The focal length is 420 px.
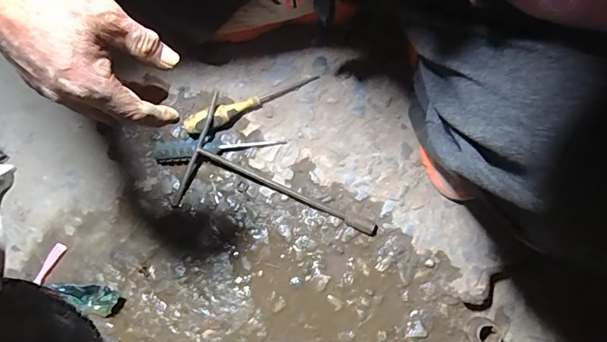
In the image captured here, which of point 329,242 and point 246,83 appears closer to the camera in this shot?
point 329,242

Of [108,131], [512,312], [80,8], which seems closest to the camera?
[80,8]

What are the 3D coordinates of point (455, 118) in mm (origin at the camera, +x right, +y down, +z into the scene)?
(113, -40, 316)

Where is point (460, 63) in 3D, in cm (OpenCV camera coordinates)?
(11.9, -8.1, 31.8)

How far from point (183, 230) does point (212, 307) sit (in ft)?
0.385

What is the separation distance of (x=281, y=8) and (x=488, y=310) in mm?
517

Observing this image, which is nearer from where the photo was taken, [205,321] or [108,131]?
[205,321]

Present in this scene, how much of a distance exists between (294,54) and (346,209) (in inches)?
10.42

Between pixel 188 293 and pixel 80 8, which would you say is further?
pixel 188 293

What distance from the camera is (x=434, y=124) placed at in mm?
364

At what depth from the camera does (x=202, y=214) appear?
62.3cm

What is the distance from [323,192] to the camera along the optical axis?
0.626 meters

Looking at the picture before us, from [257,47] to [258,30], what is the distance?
0.090 ft

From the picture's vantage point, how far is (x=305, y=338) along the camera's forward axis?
575mm

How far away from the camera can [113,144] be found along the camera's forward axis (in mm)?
652

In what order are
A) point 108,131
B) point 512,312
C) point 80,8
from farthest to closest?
point 108,131
point 512,312
point 80,8

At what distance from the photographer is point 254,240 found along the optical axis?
61.1 cm

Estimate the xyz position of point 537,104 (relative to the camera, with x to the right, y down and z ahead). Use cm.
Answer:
(13.5, -3.8, 24.4)

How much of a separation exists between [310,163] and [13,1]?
0.431 metres

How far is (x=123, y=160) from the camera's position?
64.5 centimetres

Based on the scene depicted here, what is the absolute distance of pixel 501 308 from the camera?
57.9 cm

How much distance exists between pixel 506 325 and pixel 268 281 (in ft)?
1.083

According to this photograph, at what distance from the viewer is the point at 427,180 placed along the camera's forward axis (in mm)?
624
